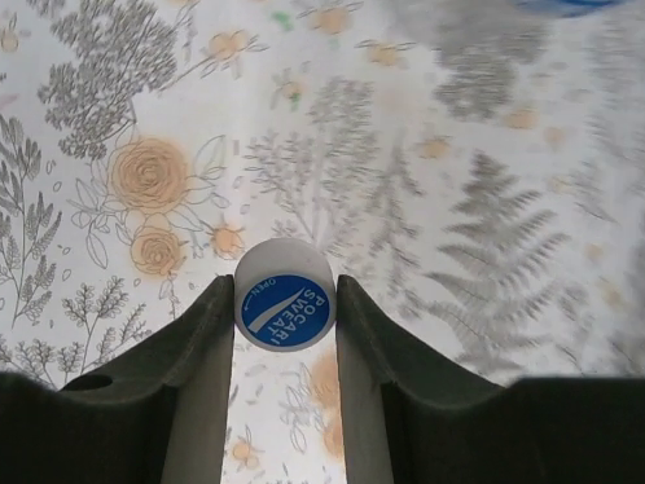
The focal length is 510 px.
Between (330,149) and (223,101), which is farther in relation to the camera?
(330,149)

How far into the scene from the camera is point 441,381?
0.08m

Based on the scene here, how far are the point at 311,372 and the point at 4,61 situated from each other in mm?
239

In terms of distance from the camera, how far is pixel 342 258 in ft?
1.00

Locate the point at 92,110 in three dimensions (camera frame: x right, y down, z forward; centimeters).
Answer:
(-11.7, -6.7, 24.8)

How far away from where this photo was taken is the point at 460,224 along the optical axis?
0.32 m

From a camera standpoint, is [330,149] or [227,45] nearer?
[227,45]

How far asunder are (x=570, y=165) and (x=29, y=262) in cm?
32.6

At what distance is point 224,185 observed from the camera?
0.904ft

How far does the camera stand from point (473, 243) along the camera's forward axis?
1.070 feet

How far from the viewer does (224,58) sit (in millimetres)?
259

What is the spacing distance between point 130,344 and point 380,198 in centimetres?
16.6

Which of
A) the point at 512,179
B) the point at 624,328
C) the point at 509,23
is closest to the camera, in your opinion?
the point at 509,23

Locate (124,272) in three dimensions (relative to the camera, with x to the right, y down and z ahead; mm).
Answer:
(-108, 17, 273)

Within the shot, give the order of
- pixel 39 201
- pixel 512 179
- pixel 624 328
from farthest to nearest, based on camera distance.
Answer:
pixel 624 328 > pixel 512 179 > pixel 39 201

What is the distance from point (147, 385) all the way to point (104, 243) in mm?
215

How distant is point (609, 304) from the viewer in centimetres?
36.8

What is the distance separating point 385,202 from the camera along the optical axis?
0.30 m

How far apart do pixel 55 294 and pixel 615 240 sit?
35.6 centimetres

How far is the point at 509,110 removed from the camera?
1.017 ft

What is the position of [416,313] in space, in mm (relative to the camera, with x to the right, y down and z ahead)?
(59, 45, 328)

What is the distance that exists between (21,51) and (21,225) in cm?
8.7

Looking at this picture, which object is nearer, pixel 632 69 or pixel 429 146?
pixel 429 146
